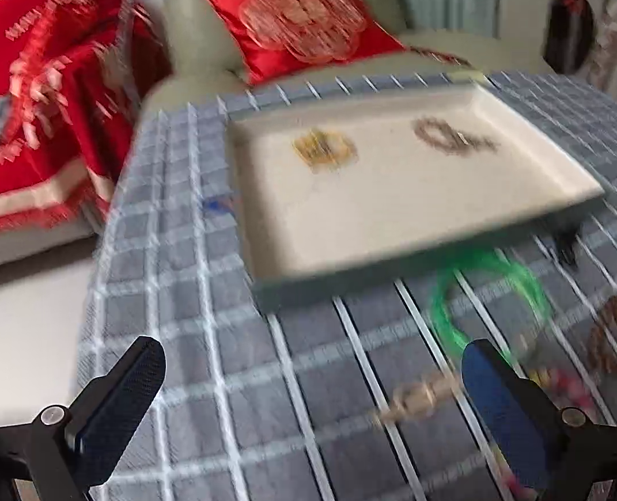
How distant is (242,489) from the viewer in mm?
139

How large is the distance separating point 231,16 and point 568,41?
138.0 cm

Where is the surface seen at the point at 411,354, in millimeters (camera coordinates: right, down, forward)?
(55, 56, 180)

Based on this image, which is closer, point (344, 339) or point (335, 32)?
point (344, 339)

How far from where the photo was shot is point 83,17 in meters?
0.741

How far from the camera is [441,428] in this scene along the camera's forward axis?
150mm

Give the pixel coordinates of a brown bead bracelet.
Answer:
(613, 342)

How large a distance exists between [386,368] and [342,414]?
0.034 m

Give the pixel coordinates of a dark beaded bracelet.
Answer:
[446,133]

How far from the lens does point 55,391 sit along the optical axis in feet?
2.338

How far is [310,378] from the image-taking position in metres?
0.177

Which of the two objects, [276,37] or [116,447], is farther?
[276,37]

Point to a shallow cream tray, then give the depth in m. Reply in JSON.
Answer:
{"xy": [572, 172], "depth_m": 0.249}

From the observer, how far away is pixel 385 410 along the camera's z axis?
160mm

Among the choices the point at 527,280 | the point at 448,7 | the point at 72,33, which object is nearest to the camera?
the point at 527,280

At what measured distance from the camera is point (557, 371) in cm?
15.4

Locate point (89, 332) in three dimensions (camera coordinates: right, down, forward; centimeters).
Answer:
(-14.6, 5.6, 20.0)

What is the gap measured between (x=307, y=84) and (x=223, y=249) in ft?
0.971

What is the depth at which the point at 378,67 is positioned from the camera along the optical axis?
71.2 centimetres

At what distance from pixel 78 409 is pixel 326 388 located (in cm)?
12.8
